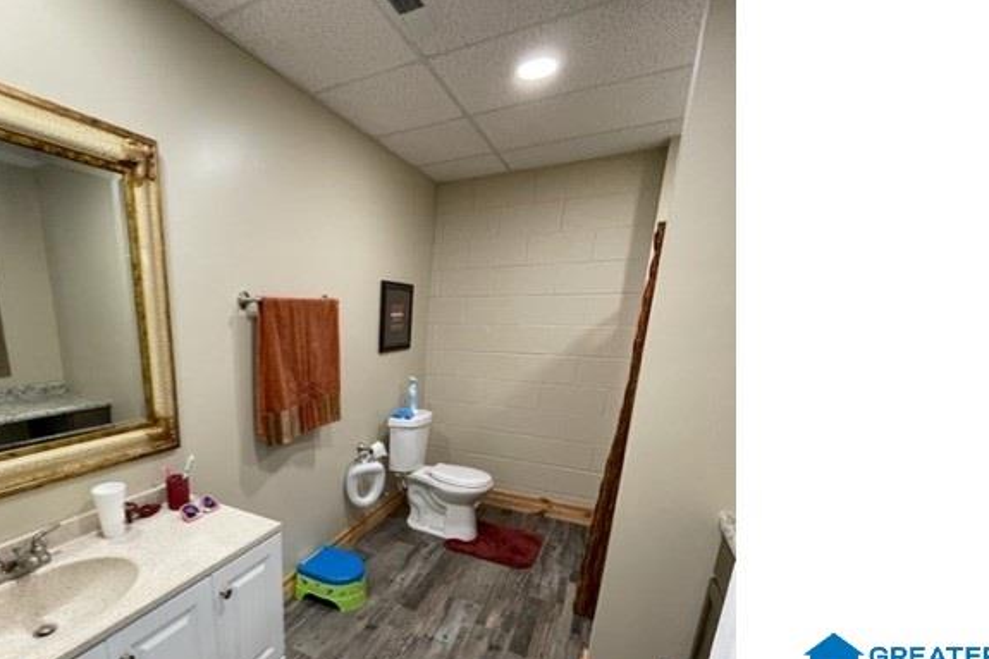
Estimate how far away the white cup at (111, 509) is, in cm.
102.9
